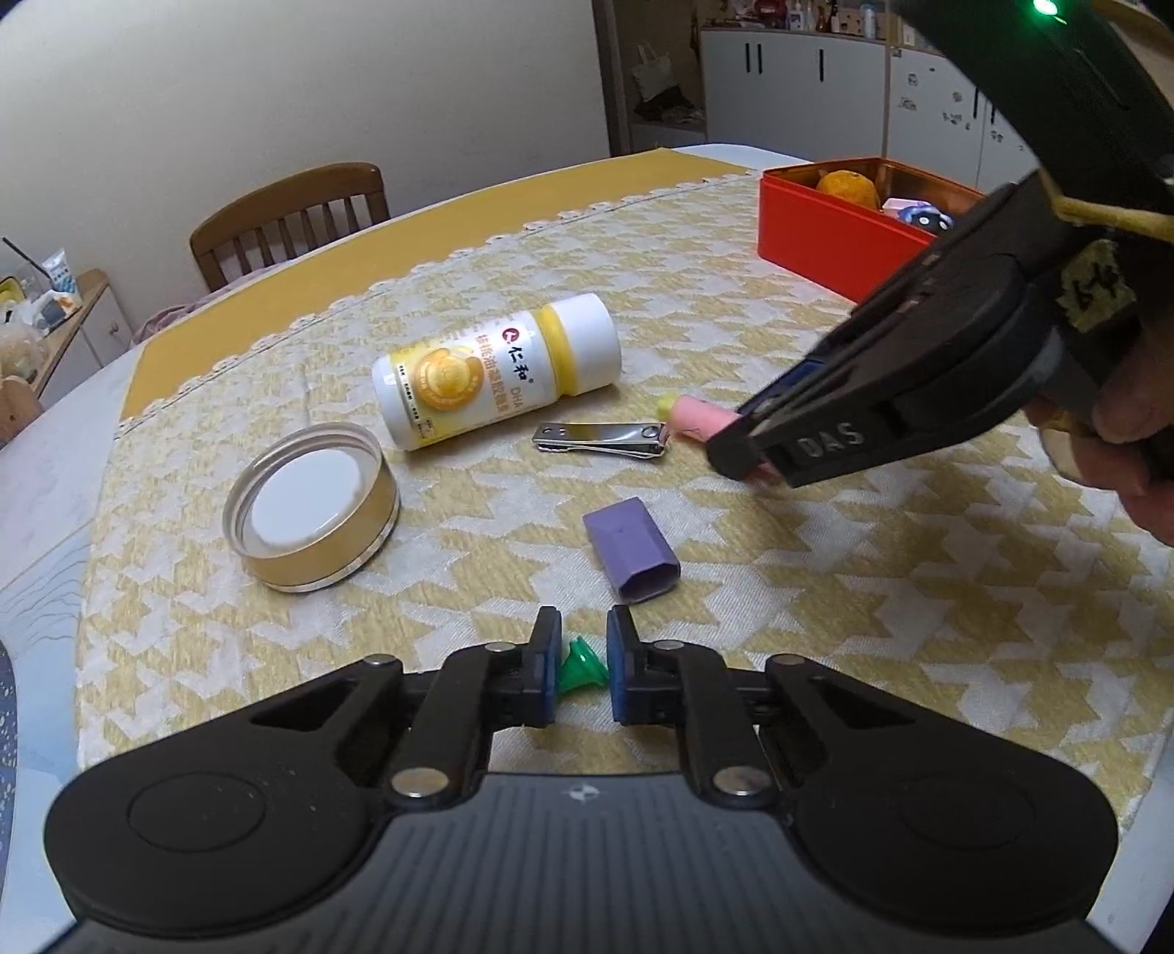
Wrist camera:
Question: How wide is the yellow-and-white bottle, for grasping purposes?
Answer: 4.2 centimeters

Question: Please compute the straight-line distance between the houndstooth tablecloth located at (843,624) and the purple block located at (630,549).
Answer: 7.6 centimeters

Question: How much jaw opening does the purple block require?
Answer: 2.3 centimeters

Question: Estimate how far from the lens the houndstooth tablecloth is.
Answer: 16.3 centimeters

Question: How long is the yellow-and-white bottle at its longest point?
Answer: 10.6 centimeters

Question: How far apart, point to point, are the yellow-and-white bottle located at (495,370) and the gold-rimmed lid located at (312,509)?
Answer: 9.4 centimeters

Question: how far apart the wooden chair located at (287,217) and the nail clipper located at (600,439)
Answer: 107.9 centimeters

